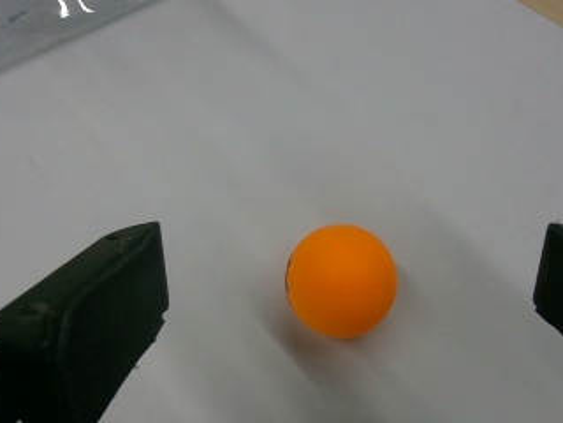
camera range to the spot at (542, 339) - 14.5 centimetres
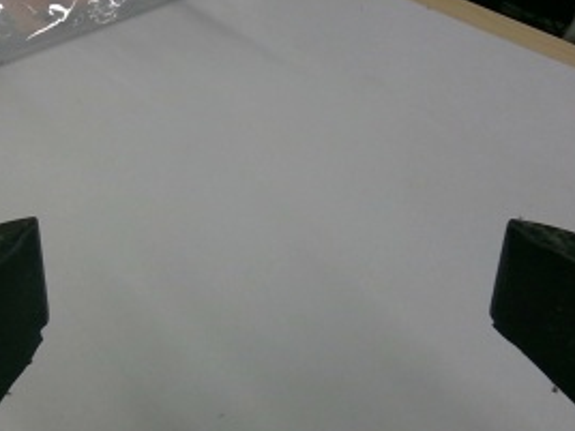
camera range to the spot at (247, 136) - 26.8 centimetres
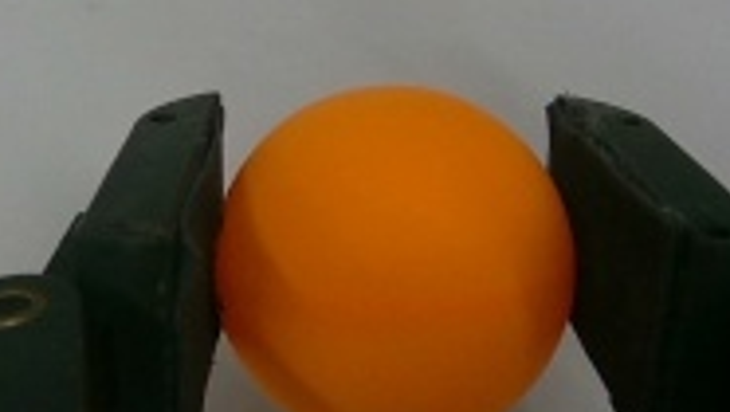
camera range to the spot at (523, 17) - 14.7 centimetres
